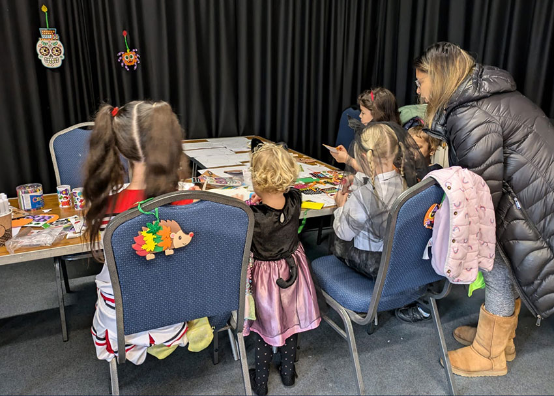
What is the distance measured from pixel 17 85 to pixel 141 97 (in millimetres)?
761

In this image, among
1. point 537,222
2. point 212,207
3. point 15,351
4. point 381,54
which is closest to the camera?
point 212,207

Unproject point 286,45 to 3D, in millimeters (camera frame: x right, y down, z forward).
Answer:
(73, -1178, 3555)

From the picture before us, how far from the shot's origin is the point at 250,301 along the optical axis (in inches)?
67.1

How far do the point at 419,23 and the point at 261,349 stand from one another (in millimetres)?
2942

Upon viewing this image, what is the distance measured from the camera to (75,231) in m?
1.74

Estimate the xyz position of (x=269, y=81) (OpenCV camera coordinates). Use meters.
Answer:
(-0.06, -0.90, 3.54)

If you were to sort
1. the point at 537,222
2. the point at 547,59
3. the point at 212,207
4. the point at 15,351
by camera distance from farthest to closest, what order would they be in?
1. the point at 547,59
2. the point at 15,351
3. the point at 537,222
4. the point at 212,207

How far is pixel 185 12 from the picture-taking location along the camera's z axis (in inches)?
128

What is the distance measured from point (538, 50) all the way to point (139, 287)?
3196mm

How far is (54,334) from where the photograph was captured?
2232mm

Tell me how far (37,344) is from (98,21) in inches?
80.3

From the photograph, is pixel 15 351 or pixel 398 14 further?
pixel 398 14

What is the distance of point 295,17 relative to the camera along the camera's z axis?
354cm

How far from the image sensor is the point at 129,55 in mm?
3117

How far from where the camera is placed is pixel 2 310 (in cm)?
243

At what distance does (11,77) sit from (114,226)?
2.23 meters

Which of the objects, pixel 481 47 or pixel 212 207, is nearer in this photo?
pixel 212 207

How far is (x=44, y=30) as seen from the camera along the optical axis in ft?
9.35

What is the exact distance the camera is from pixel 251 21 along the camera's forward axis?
345 cm

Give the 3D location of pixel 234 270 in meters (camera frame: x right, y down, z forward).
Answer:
(-0.13, 0.23, 1.48)

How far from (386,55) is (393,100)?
124 centimetres

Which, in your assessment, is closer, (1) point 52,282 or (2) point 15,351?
(2) point 15,351
